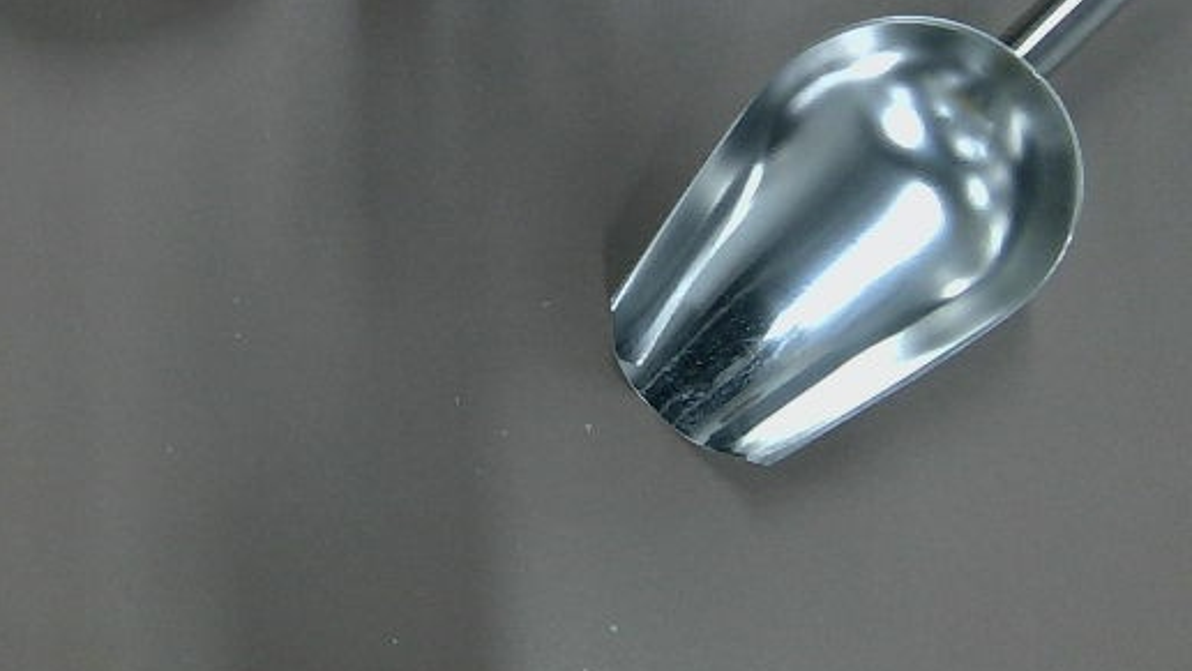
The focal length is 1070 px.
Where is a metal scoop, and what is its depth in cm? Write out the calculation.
Pixel: (856, 240)
Edges: (849, 28), (1026, 303)
Size in pixels = √((1026 - 849)² + (303 - 28)²) = 327 px
Physical size ≈ 9.6 cm
Depth = focal length × physical size / size in pixels = 1070 × 9.6 / 327 = 31.4 cm
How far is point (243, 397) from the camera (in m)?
0.361
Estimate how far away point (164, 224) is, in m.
0.371
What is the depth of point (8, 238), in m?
0.375
